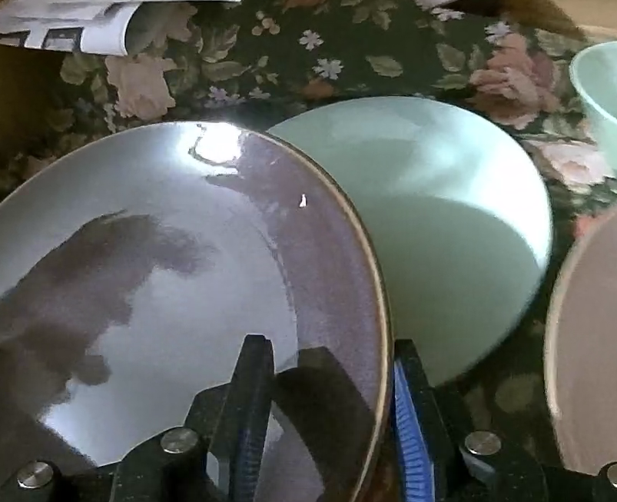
**I want to know how far the spot at pixel (147, 267) is from the camera. (in cm) Use a full sentence.**
The spot at pixel (147, 267) lies at roughly 17.3 cm from the camera.

**i need the depth for the mint green plate @ (460, 220)
(in cm) Use a full sentence.**
The estimated depth of the mint green plate @ (460, 220) from the camera is 22.0 cm.

**Work out which of the spot at pixel (202, 140) and the spot at pixel (340, 48) is closer to the camera. Use a full sentence.**
Between the spot at pixel (202, 140) and the spot at pixel (340, 48), the one that comes first in depth is the spot at pixel (202, 140).

**I'm wondering how far the floral tablecloth @ (306, 51) is from the spot at pixel (147, 267). (in cm) Use a full sentence.**
A string stretched from the spot at pixel (147, 267) to the floral tablecloth @ (306, 51) would measure 14.7 cm.

**whether the spot at pixel (295, 443) is farther from the viewer than the spot at pixel (267, 85)
(yes/no)**
no

**closer one? the floral tablecloth @ (306, 51) / the spot at pixel (180, 338)
Use a full sentence.**
Comparing the floral tablecloth @ (306, 51) with the spot at pixel (180, 338), the nearer to the camera is the spot at pixel (180, 338).

**Where along the depth axis is the spot at pixel (590, 48), counting from the camera (cm)? Use a full sentence.**
In camera coordinates, the spot at pixel (590, 48) has a depth of 22.0 cm.

**If you stretched a string from the mint green plate @ (460, 220) straight to the spot at pixel (340, 48), how long would it be (cm)? Use a full sentence.**
Between the mint green plate @ (460, 220) and the spot at pixel (340, 48), the distance is 11.1 cm.

